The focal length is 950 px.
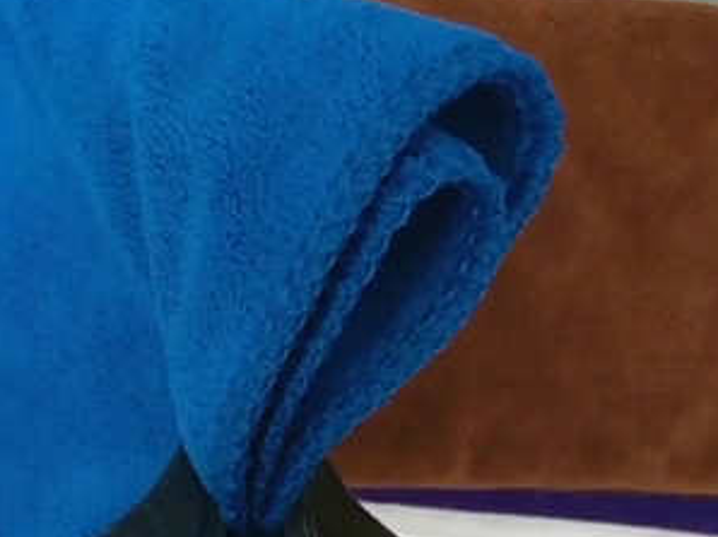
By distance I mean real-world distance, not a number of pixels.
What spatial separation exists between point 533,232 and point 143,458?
15.9 cm

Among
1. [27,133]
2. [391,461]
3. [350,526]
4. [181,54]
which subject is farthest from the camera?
[391,461]

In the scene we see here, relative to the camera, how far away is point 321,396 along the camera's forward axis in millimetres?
110

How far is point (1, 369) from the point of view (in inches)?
6.71

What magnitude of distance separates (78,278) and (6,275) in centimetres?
1.8

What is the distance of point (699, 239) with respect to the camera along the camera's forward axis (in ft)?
0.928

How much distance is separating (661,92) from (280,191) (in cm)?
20.4

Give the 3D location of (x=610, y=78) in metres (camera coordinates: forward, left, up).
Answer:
(0.283, -0.071, 0.054)

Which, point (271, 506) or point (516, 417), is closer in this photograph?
point (271, 506)

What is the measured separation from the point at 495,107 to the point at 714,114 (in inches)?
7.65

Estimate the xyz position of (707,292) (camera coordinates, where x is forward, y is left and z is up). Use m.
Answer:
(0.283, -0.099, -0.007)

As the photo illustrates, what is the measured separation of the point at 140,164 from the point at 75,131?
0.87 inches

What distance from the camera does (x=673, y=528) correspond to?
0.313m

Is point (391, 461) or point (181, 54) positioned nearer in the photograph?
point (181, 54)

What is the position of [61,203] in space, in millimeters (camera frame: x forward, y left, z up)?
(159, 51, 11)

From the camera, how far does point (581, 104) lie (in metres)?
0.283

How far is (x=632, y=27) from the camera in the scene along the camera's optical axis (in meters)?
0.285

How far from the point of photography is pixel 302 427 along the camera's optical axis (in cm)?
10.7

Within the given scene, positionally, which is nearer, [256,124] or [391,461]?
[256,124]

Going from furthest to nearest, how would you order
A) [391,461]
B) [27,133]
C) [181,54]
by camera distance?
[391,461] > [27,133] > [181,54]

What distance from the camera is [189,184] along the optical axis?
116 mm

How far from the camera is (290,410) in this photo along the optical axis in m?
0.103

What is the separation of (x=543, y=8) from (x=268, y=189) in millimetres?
201
